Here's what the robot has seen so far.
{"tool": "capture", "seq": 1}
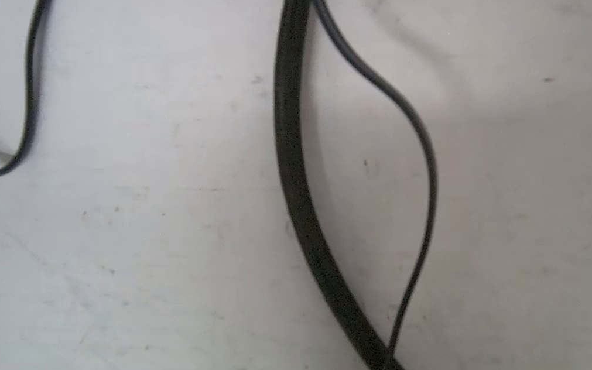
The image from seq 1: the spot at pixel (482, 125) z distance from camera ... 3 inches
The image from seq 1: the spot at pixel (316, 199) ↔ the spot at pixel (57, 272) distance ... 3 inches
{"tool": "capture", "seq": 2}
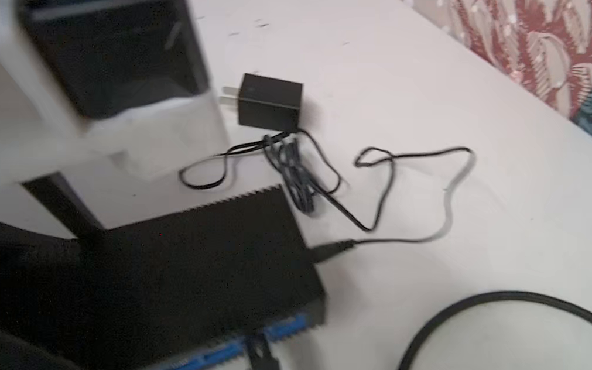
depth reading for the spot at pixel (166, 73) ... 4 inches
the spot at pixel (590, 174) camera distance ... 13 inches
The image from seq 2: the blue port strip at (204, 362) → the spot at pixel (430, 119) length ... 11 inches
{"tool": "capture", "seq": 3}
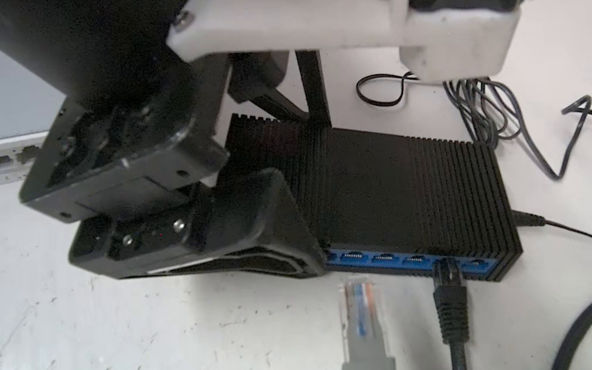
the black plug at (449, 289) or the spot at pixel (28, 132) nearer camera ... the black plug at (449, 289)
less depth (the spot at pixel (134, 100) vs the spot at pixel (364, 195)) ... the spot at pixel (134, 100)
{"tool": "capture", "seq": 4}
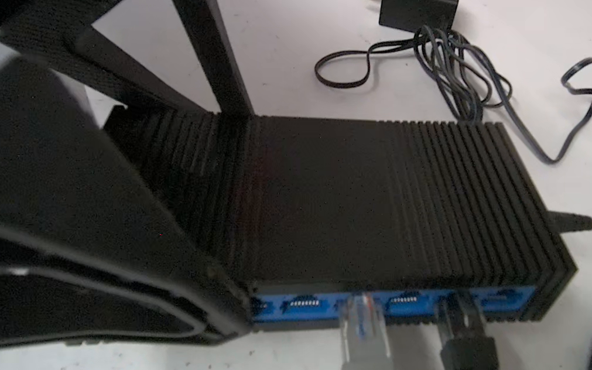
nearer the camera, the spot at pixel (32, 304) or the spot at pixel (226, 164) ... the spot at pixel (32, 304)
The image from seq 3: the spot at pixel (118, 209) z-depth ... 5 inches
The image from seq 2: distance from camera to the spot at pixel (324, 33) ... 18 inches
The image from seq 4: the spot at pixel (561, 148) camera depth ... 8 inches
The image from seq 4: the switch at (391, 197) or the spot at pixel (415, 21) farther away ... the spot at pixel (415, 21)
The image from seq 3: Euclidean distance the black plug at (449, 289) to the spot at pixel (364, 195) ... 2 inches
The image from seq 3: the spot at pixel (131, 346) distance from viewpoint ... 7 inches
